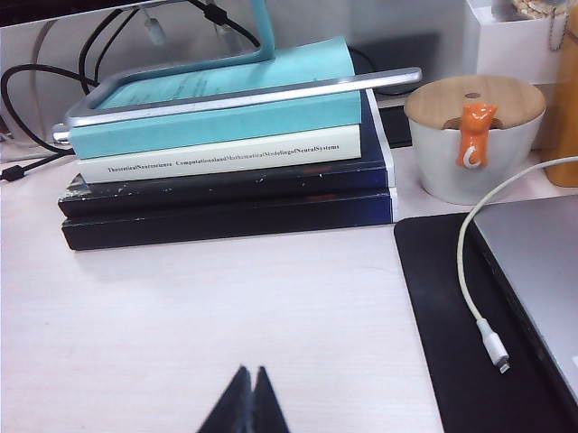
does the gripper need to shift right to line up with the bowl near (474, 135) yep
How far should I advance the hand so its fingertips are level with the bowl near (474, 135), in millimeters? 222 millimeters
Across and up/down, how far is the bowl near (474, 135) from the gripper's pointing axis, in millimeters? right 133 millimeters, down 24 millimeters
